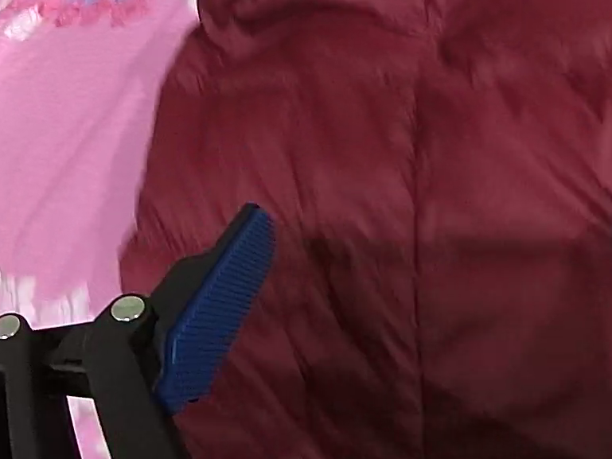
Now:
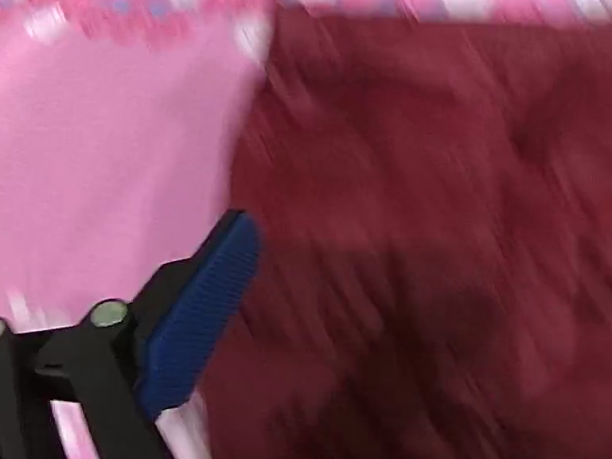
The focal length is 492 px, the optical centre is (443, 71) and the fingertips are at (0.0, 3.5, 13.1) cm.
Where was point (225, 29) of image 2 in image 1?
out of view
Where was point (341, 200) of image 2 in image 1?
[261, 120]
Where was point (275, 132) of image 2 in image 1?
[207, 69]
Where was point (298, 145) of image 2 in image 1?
[225, 77]
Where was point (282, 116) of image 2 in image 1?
[211, 51]
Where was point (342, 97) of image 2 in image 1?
[268, 27]
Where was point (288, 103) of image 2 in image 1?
[217, 39]
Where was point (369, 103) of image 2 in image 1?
[292, 27]
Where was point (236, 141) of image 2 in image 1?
[168, 80]
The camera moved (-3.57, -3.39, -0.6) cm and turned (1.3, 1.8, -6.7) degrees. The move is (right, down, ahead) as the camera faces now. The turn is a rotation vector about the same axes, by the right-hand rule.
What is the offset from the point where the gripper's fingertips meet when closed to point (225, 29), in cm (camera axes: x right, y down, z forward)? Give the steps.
In image 1: out of view, so can't triangulate
Depth by eye ≈ 28.3 cm
Right of the camera ≈ -13.5 cm
Down from the camera ≈ -2.6 cm
Offset = (right, down, depth) − fingertips = (-13.5, -2.6, 28.3) − (0.0, 3.5, 13.1) = (-13.5, -6.1, 15.2) cm
Would closing now pinch that exact spot? no
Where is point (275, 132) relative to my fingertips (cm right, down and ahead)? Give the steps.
In image 1: (207, 69)
Lens distortion: too large to triangulate
Depth by eye ≈ 18.3 cm
Right of the camera ≈ -6.5 cm
Down from the camera ≈ 2.4 cm
Offset = (right, down, depth) − fingertips = (-6.5, 2.4, 18.3) − (0.0, 3.5, 13.1) = (-6.5, -1.1, 5.2) cm
Would closing now pinch that exact spot? no
